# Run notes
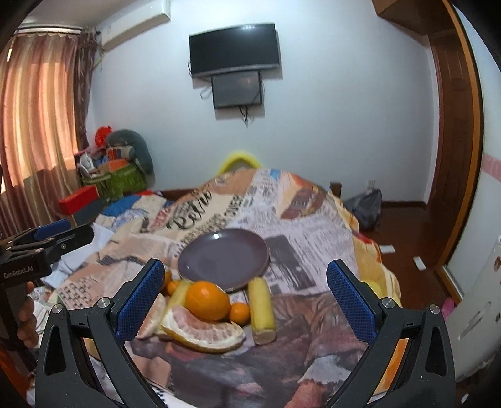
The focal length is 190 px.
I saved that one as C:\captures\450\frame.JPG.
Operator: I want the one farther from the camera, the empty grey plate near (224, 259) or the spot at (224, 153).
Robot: the spot at (224, 153)
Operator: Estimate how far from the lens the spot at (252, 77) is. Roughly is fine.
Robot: 126 centimeters
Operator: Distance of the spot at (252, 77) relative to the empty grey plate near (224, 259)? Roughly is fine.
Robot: 141 centimeters
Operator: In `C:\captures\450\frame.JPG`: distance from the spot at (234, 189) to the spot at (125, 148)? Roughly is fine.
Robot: 138 centimeters
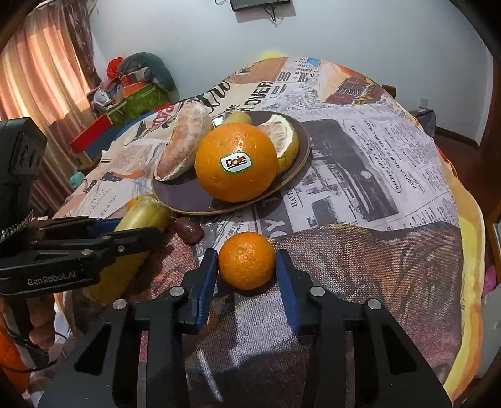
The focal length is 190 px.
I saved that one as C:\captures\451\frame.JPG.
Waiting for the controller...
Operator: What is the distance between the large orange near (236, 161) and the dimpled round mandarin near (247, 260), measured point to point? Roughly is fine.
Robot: 6 centimeters
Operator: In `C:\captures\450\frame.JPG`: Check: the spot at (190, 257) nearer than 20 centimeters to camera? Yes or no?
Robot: no
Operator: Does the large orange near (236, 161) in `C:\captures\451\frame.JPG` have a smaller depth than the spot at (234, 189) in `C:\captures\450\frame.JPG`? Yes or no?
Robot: yes
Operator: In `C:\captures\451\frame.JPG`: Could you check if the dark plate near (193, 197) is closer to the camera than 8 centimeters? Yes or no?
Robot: no
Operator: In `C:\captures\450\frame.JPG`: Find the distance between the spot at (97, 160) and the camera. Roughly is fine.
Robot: 146 centimeters
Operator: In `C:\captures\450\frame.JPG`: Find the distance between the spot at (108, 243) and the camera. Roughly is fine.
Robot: 50 centimeters
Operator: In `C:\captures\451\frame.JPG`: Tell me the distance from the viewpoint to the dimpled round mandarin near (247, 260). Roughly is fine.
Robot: 11 centimeters
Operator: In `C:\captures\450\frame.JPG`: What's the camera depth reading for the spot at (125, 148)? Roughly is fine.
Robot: 151 centimeters
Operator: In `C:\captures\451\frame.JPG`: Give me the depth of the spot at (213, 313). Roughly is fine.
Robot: 11 centimeters
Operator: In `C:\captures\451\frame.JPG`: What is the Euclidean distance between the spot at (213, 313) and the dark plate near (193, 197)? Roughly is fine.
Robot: 12 centimeters
